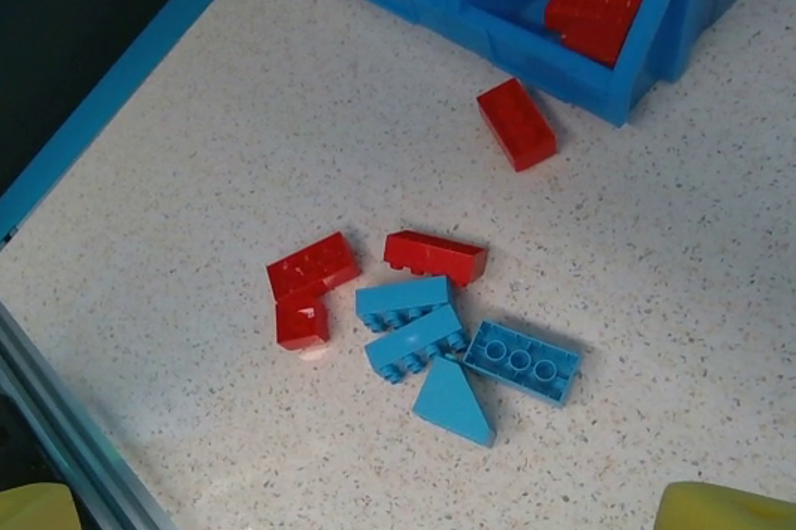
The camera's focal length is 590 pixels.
Operator: If the red lego seen at column 524, row 136 and the light blue brick seen at column 389, row 305 traded places, would the light blue brick seen at column 389, row 305 then be on the right or left of the red lego seen at column 524, row 136 in the photo?
Robot: Right
Operator: If the photo were rotated 90 degrees counterclockwise, would the red lego seen at column 524, row 136 appear above or below the light blue brick seen at column 389, row 305?
Robot: Above
Operator: If you slide a card upward over the picture from the bottom, which of the light blue brick seen at column 389, row 305 or the red lego seen at column 524, row 136 disappears sooner?
Robot: The light blue brick
Operator: Treating the picture as a map oriented with north at the top, which is further south: the red lego seen at column 524, row 136 or the light blue brick seen at column 389, row 305?
Robot: The light blue brick
